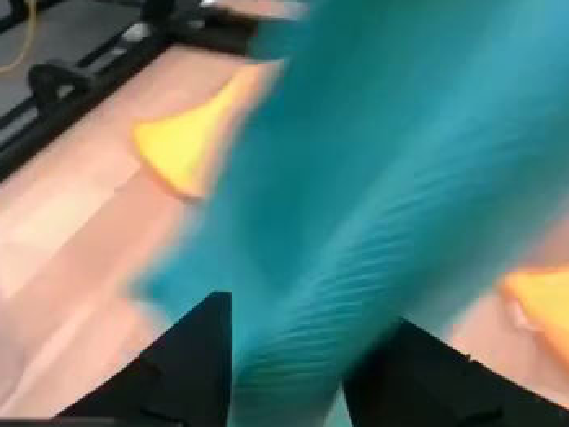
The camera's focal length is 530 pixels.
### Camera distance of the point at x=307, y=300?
0.091 m.

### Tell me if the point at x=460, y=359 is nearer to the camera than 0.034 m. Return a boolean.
False

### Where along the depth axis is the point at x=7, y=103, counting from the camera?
2.073 m.

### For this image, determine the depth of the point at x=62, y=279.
0.366 m.

